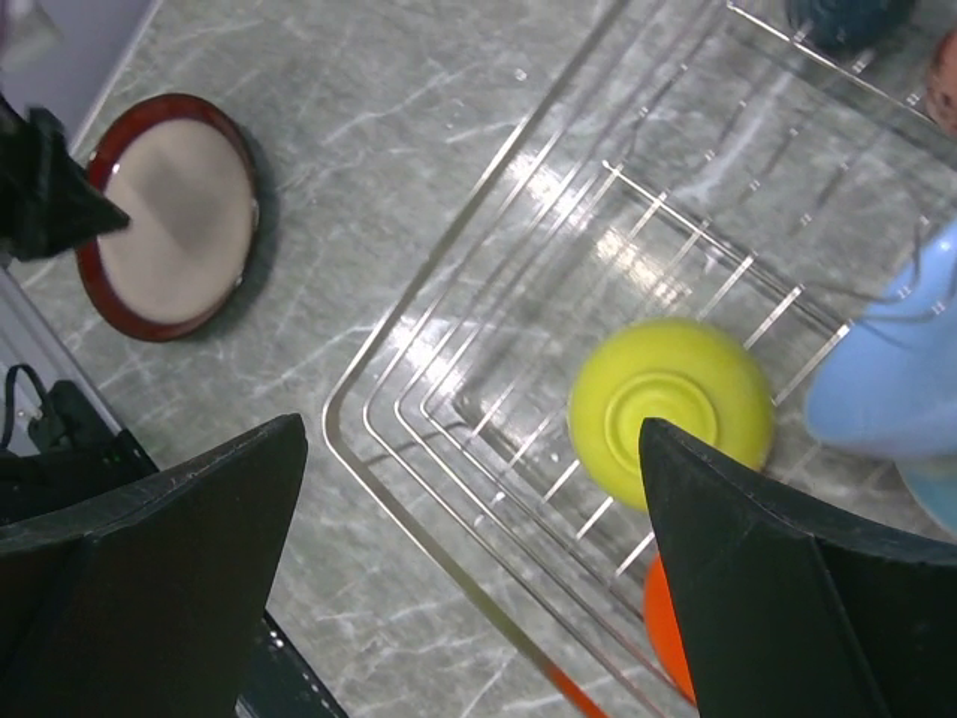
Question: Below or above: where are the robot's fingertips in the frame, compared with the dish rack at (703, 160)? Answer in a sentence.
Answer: In the frame, the robot's fingertips are below the dish rack at (703, 160).

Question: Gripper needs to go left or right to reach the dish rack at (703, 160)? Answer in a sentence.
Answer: With the gripper as reference, the dish rack sits to the right.

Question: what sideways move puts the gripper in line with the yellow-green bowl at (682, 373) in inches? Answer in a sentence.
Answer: The lateral move that lines the hand up with the yellow-green bowl is 3.8 in right.

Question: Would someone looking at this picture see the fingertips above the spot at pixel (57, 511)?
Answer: Yes.

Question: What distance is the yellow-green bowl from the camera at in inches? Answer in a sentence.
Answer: Measured from the camera, the yellow-green bowl is 11.1 in away.

